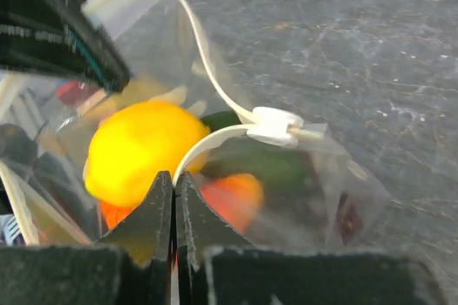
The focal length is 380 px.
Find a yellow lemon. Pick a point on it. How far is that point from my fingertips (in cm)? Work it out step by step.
Where the fingertips would meet: at (174, 178), depth ~ 15.0 cm
Yellow lemon: at (143, 139), depth ~ 21.7 cm
Forward = object depth - fingertip depth = 21.7 - 15.0 = 6.7 cm
Right of the fingertips ~ -1.9 cm
Down from the fingertips ~ -1.5 cm
Straight-line distance = sqrt(forward**2 + right**2 + down**2) = sqrt(6.7**2 + (-1.9)**2 + (-1.5)**2) = 7.1 cm
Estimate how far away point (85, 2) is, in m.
0.186
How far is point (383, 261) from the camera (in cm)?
3.3
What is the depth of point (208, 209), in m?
0.102
